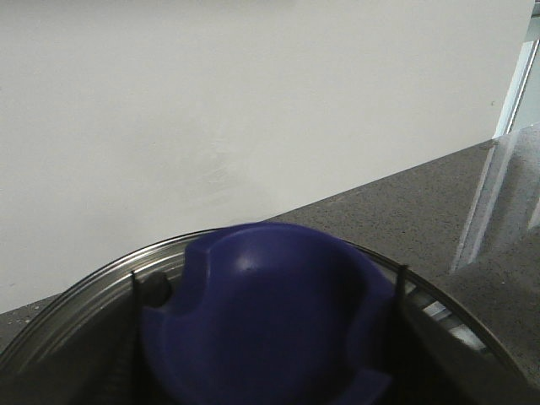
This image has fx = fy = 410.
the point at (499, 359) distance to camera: 153 mm.
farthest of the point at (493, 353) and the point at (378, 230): The point at (378, 230).
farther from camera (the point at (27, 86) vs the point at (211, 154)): The point at (211, 154).
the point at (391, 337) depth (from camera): 97 mm.
